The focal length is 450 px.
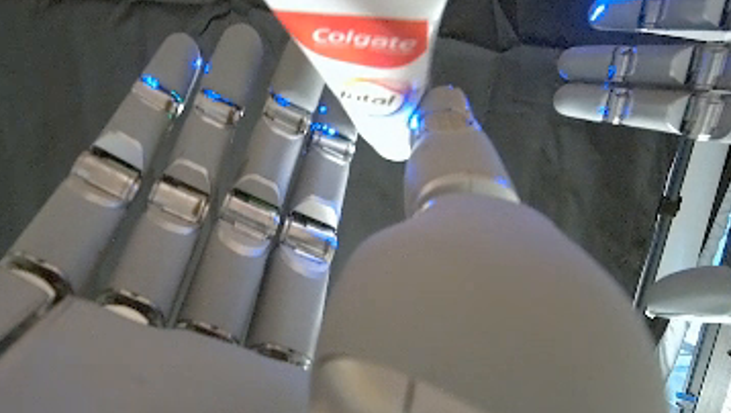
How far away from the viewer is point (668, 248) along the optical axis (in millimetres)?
914

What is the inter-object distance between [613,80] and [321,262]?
0.755ft

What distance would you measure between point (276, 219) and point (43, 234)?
5.7cm

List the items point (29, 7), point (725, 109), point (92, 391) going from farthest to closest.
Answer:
point (29, 7) → point (725, 109) → point (92, 391)

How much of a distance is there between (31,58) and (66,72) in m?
0.04

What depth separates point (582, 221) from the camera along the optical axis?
0.84 metres

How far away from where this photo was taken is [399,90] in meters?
0.11

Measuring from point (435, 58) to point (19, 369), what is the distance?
0.68 meters

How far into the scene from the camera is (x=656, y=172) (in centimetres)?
85.6

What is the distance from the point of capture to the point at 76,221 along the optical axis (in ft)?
0.29

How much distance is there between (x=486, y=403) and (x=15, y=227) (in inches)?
27.55

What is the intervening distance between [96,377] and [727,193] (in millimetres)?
2120

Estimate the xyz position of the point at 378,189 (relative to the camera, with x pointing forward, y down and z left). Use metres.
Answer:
(0.720, -0.024, -0.015)

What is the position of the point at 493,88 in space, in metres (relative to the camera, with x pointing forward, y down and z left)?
(0.724, -0.161, -0.182)

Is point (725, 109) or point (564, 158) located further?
point (564, 158)

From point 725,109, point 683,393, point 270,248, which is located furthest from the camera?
point 683,393

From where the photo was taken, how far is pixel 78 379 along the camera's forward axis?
0.06 meters

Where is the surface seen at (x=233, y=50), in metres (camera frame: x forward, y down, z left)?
(0.133, -0.044, 0.040)

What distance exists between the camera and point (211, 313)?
101 millimetres

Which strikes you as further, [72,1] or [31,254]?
[72,1]

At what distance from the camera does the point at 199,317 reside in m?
0.10

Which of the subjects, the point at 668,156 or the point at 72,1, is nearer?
the point at 72,1

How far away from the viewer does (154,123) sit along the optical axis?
0.11m
